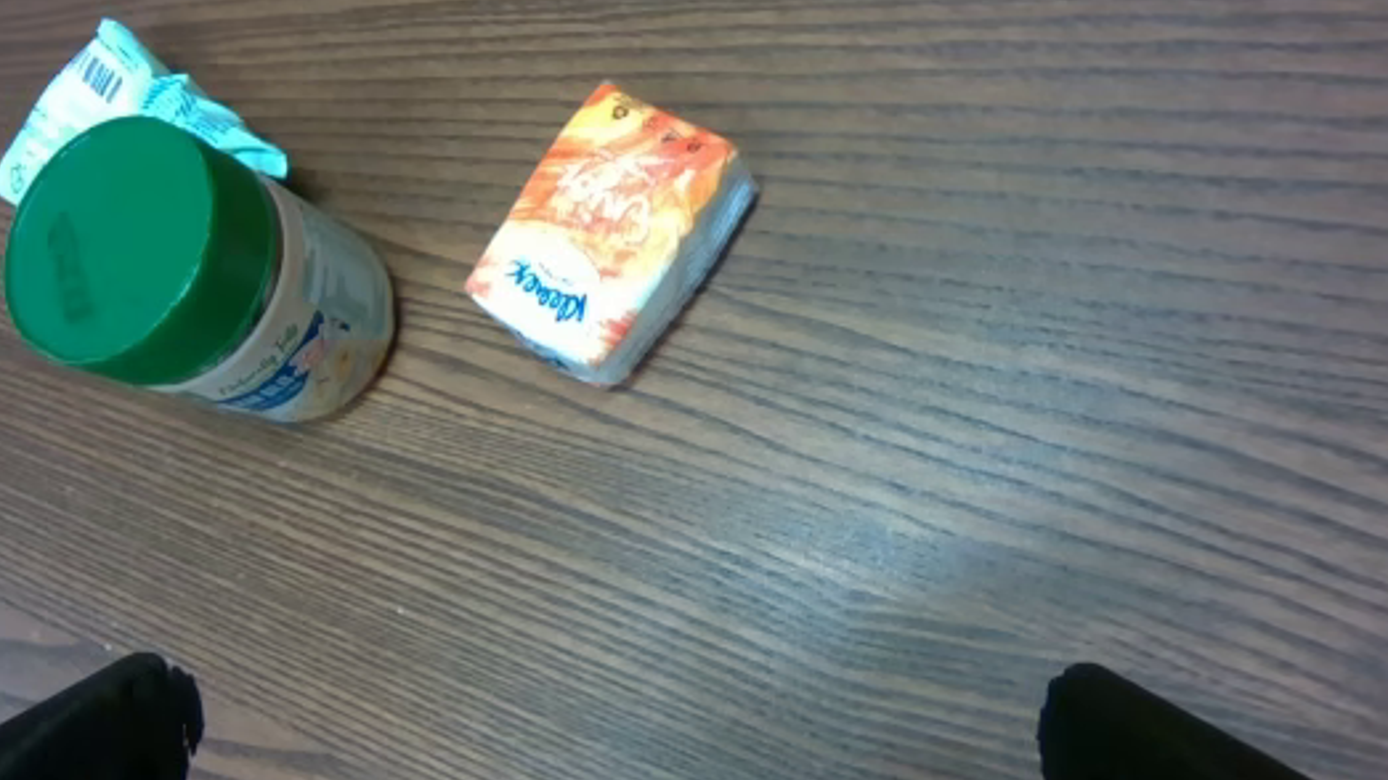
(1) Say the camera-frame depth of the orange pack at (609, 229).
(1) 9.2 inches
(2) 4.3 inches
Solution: 1
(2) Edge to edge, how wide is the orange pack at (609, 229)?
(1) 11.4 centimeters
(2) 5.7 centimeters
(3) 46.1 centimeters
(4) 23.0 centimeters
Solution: 2
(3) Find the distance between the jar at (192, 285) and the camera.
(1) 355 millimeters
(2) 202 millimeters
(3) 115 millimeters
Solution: 2
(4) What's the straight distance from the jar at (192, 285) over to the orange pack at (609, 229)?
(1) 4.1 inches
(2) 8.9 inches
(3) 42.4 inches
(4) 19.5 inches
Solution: 1
